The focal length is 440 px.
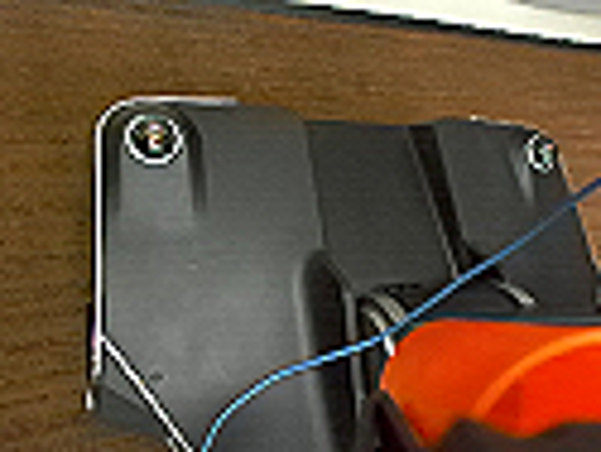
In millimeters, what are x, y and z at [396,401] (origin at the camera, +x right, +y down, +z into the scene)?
(40, 72, 178)

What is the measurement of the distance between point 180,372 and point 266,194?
0.200 metres

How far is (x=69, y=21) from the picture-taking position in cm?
67.1

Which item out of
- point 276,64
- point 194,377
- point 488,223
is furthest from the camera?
point 276,64

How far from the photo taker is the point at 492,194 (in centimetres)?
59.2

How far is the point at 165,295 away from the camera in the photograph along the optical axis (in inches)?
16.69

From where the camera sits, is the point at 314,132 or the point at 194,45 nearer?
the point at 314,132

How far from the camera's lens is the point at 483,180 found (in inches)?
23.44

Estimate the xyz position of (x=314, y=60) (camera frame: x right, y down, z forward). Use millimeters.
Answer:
(25, -286, 751)

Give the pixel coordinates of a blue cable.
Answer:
(449, 290)

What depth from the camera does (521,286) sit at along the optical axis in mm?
559

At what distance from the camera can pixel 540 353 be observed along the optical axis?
0.136 m

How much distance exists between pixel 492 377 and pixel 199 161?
39.1 centimetres

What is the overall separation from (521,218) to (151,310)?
492 millimetres

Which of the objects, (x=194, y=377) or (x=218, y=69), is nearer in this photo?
(x=194, y=377)

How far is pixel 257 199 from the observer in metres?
0.479

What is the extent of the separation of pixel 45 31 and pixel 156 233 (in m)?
0.424

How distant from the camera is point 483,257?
555 millimetres

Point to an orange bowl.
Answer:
(555, 387)
